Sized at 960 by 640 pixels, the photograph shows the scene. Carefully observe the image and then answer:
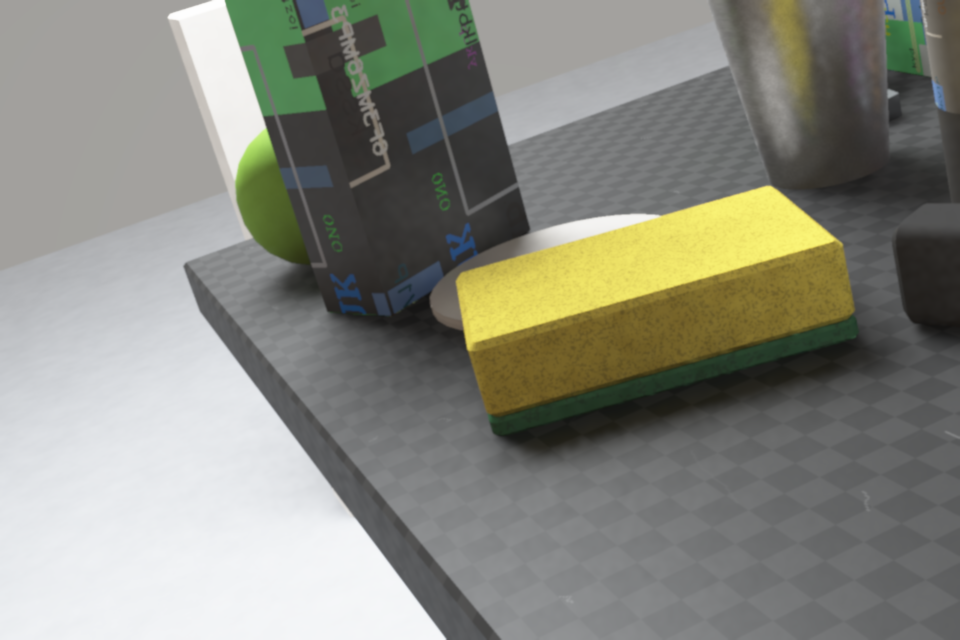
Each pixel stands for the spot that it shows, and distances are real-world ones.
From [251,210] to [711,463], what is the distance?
30.4 centimetres

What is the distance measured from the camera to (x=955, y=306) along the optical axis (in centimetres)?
36.2

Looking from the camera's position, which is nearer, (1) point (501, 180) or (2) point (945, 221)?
(2) point (945, 221)

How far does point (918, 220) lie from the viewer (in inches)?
14.39

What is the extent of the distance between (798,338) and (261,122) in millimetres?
1609

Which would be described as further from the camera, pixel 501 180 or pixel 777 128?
pixel 501 180

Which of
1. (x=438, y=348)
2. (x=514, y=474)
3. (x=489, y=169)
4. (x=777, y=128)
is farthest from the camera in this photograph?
(x=489, y=169)

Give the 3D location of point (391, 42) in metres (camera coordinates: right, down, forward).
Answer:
(-0.034, -0.106, 0.505)

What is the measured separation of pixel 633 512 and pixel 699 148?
32.9cm

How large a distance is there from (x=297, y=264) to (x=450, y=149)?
12.4 cm

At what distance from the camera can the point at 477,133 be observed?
21.32 inches

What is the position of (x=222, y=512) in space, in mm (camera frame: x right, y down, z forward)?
(-441, 330, 2261)

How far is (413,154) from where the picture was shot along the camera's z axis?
516 millimetres

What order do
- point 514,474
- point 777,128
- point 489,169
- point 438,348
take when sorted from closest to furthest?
point 514,474
point 438,348
point 777,128
point 489,169

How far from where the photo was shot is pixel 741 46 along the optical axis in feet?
1.65

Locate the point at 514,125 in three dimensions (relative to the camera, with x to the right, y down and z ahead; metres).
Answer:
(0.119, -0.670, 4.544)

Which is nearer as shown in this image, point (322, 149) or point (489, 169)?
point (322, 149)

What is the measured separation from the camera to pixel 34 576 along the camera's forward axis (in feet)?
7.30

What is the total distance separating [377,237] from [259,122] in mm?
1453

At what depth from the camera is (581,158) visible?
66.2 cm

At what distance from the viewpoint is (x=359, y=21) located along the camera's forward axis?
493mm

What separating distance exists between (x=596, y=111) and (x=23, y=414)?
85.73 inches

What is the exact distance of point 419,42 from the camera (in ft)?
1.69
